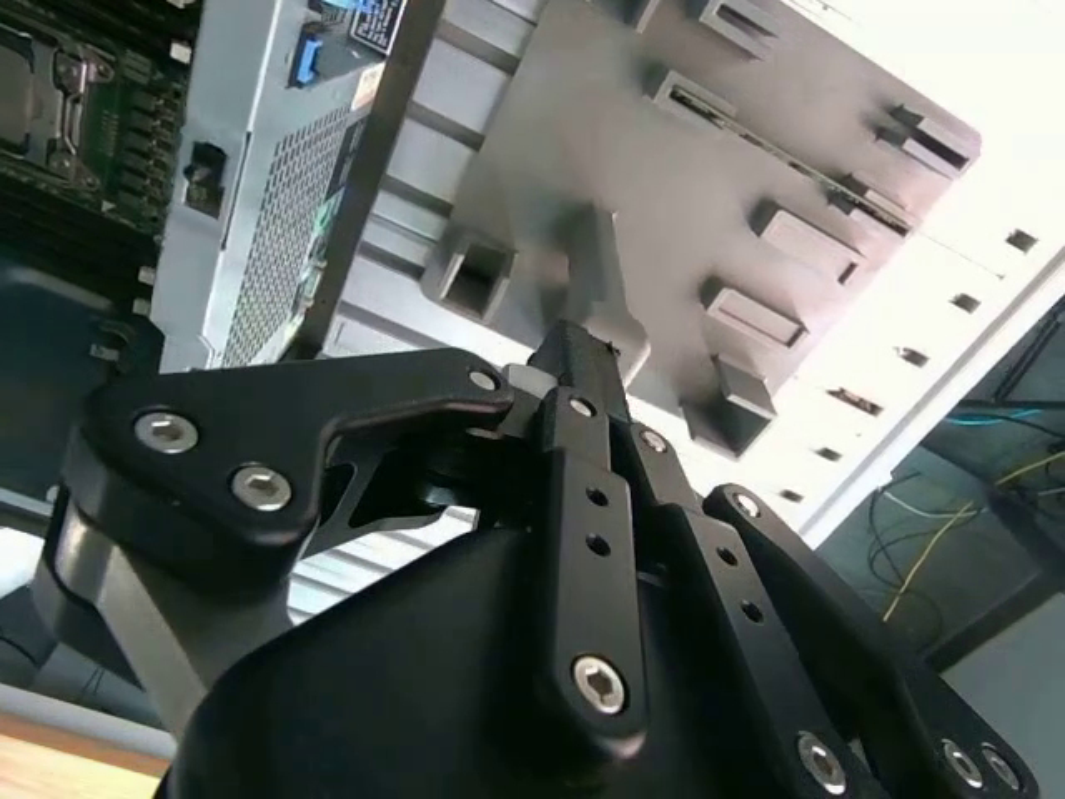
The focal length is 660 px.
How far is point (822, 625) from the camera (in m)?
0.103
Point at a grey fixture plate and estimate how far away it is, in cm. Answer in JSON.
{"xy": [578, 133], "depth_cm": 32.2}
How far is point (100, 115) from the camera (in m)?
0.313
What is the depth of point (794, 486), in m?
0.441
